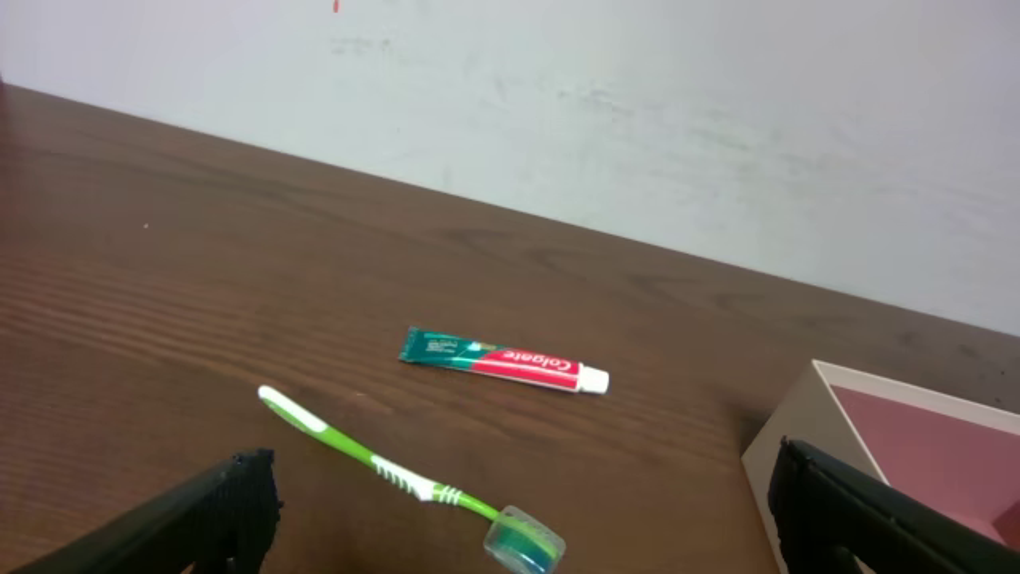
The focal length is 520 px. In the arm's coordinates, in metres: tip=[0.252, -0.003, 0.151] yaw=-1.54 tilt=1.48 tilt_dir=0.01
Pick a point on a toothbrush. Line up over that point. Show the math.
Toothbrush: at (526, 544)
Where the gripper would land: below the image
Offset right in the image ≈ 0.050 m
Offset up in the image ≈ 0.087 m
Image right, in the arm's axes = (cos(yaw), sin(yaw)) = (cos(-1.54), sin(-1.54)) = (0.031, -1.000)
Image up, in the arm's axes = (-sin(yaw), cos(yaw)) = (1.000, 0.031)
Move = offset right × image right + offset up × image up = 0.050 × (0.031, -1.000) + 0.087 × (1.000, 0.031) = (0.089, -0.047) m
New position = tip + move = (0.252, -0.003) + (0.089, -0.047) = (0.341, -0.050) m
Distance to move = √(0.089² + (-0.047)²) = 0.101 m
Lined up already (within 0.02 m)? 0.101 ≥ 0.02, so no
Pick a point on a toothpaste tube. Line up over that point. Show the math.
Toothpaste tube: at (437, 349)
Where the gripper would land: below the image
Offset right in the image ≈ -0.013 m
Offset up in the image ≈ 0.223 m
Image right, in the arm's axes = (cos(yaw), sin(yaw)) = (cos(-1.54), sin(-1.54)) = (0.031, -1.000)
Image up, in the arm's axes = (-sin(yaw), cos(yaw)) = (1.000, 0.031)
Move = offset right × image right + offset up × image up = -0.013 × (0.031, -1.000) + 0.223 × (1.000, 0.031) = (0.223, 0.020) m
New position = tip + move = (0.252, -0.003) + (0.223, 0.020) = (0.475, 0.017) m
Distance to move = √(0.223² + 0.020²) = 0.224 m
Lined up already (within 0.02 m)? 0.224 ≥ 0.02, so no
